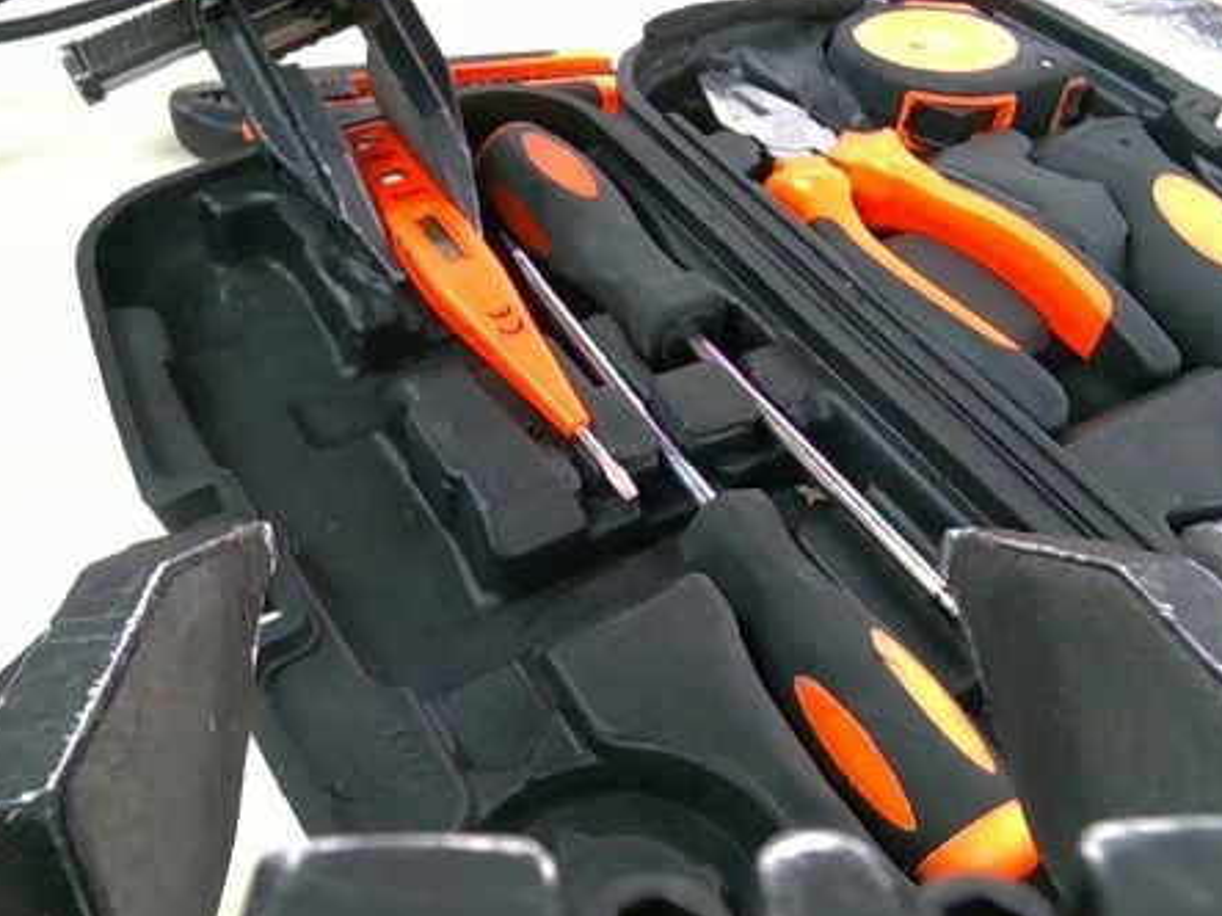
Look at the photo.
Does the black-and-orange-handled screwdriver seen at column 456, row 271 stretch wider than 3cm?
No.
